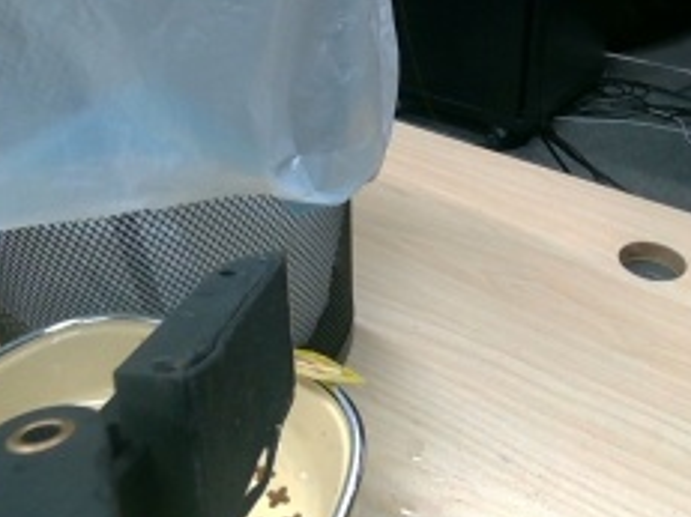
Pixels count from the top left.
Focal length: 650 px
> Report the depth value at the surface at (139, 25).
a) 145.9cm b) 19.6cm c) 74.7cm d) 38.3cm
b) 19.6cm
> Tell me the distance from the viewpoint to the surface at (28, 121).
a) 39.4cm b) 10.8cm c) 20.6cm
c) 20.6cm
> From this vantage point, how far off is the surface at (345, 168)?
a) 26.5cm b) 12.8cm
a) 26.5cm
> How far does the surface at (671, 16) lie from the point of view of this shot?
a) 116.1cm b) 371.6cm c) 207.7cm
c) 207.7cm
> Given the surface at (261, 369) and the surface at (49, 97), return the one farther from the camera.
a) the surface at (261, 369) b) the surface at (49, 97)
b) the surface at (49, 97)
